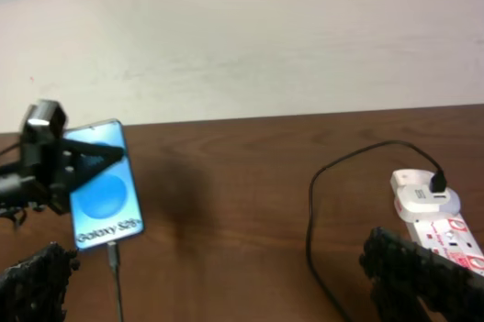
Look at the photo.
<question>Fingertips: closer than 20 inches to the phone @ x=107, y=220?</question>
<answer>Yes.</answer>
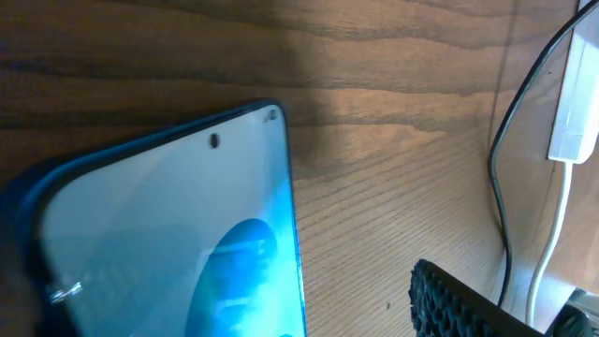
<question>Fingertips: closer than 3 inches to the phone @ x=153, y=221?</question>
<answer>Yes.</answer>
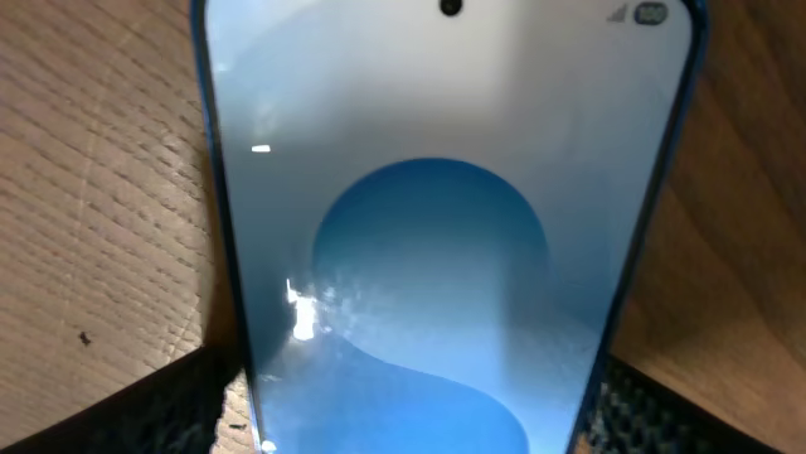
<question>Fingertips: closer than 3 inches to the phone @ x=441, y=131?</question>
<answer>Yes.</answer>
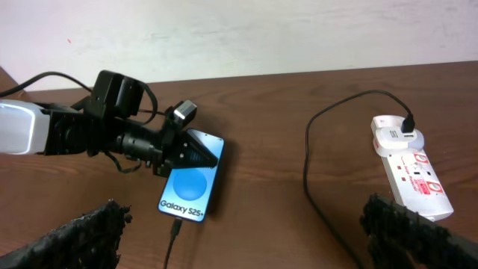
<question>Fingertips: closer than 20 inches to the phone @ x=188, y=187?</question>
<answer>Yes.</answer>
